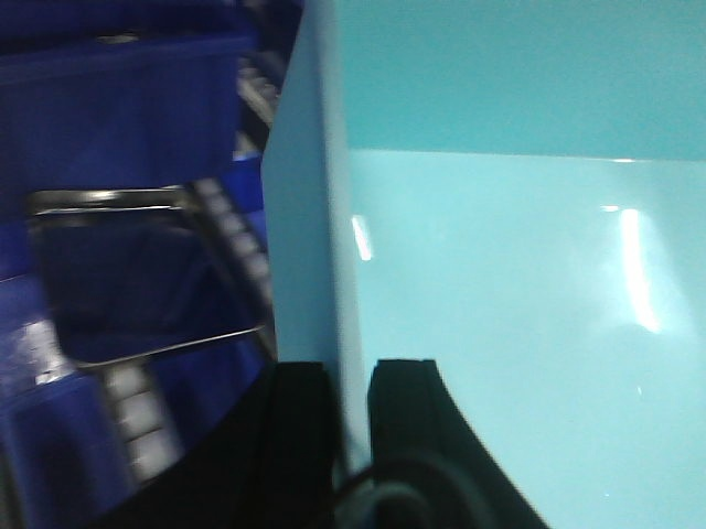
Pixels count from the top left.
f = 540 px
Question: Answer this for the image: pixel (525, 387) closer to the camera than pixel (569, 157)?
Answer: yes

Question: If I'm looking through this camera, how far away is the pale blue bin seen at (496, 310) (mm)? Tell me briefly.
Answer: Maybe 233 mm.

Question: How do pixel (364, 481) and pixel (503, 364) compare, which is closer to the camera? Tell me briefly.
Answer: Pretty sure it's pixel (364, 481).

Question: From this vantage point, how far off is pixel (468, 149) (mm)? Tell me briefly.
Answer: Roughly 256 mm.

Question: What's the range from the camera to pixel (701, 143) (mm)? Tell me briefly.
Answer: Pixel (701, 143) sits about 266 mm away.

